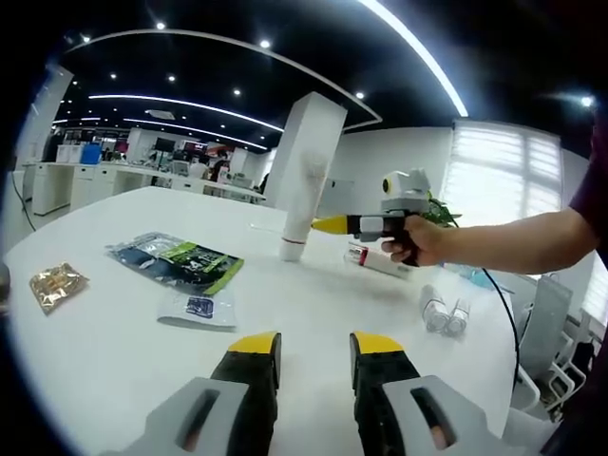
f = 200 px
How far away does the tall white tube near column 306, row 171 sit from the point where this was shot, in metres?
About 0.279 metres from the camera.
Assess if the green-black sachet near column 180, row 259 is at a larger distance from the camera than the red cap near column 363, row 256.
no
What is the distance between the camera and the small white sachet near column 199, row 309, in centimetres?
It's roughly 13.1 centimetres from the lens.
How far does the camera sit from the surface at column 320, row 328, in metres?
It's about 0.165 metres away.
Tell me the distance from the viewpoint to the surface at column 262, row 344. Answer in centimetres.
It's 9.1 centimetres away.
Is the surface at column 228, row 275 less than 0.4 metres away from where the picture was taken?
yes
